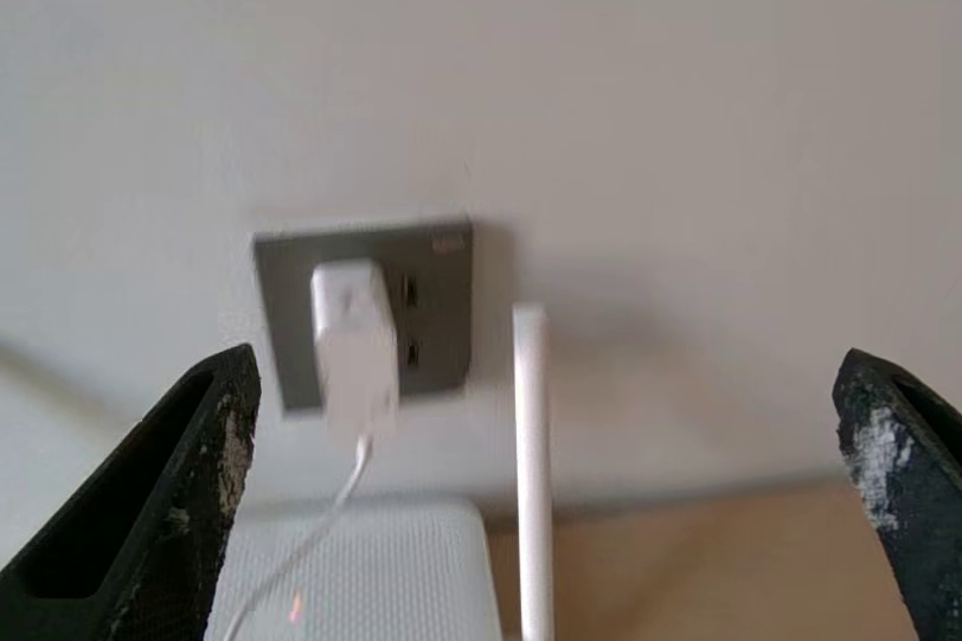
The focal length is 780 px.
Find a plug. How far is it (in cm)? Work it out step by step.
Pixel: (348, 296)
Endpoints: (349, 260), (362, 436)
Size in the image = sqrt((362 - 349)^2 + (436 - 260)^2) = 176 px
Real size: about 6.6 cm
Depth = focal length * real size / size in the image = 780 * 6.6 / 176 = 29.2 cm
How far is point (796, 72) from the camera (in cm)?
29.4
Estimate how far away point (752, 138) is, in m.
0.307
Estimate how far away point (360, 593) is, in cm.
35.9
